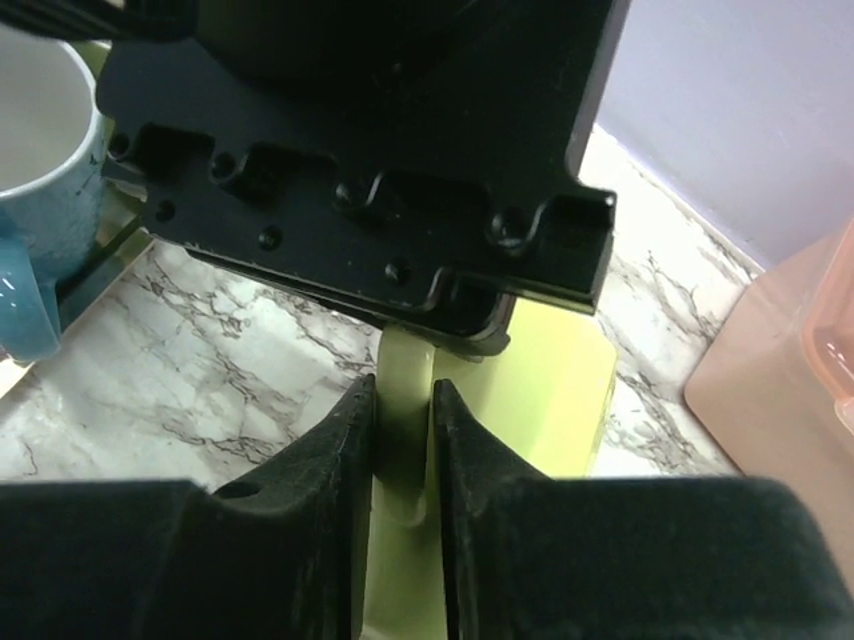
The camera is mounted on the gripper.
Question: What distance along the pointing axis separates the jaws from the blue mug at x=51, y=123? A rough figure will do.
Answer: 11 cm.

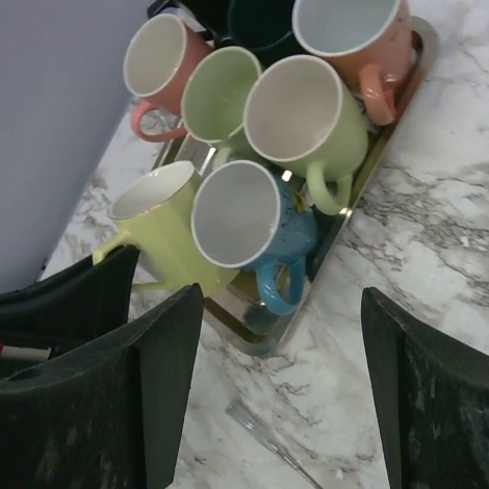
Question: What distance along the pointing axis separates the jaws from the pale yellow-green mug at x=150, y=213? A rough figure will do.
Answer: 14 cm.

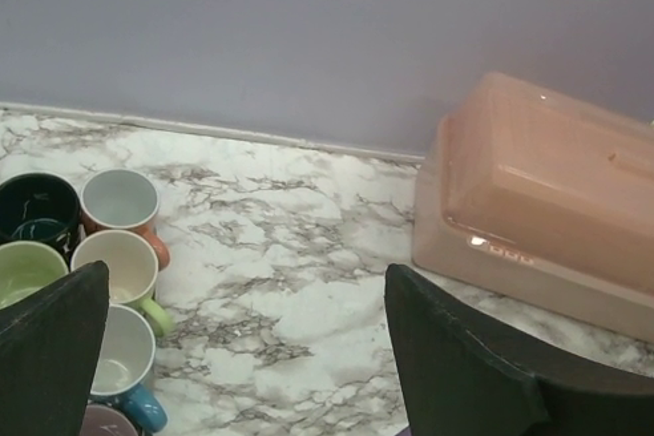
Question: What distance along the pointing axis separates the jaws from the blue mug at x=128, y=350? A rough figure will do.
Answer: 13 cm.

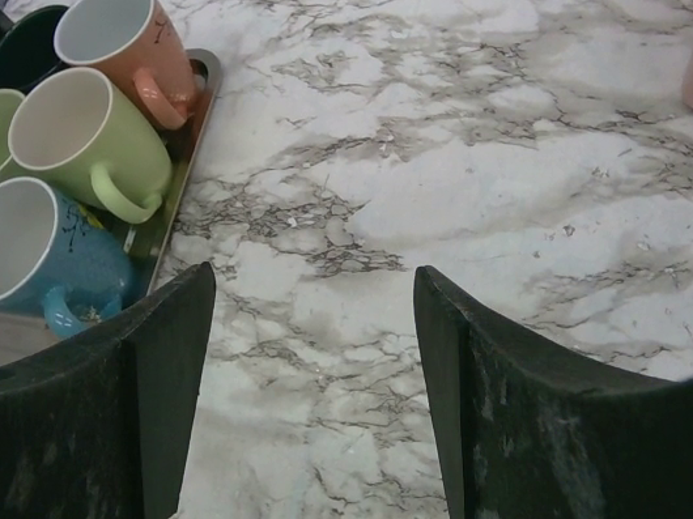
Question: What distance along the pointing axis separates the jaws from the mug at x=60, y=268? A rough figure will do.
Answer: 9 cm.

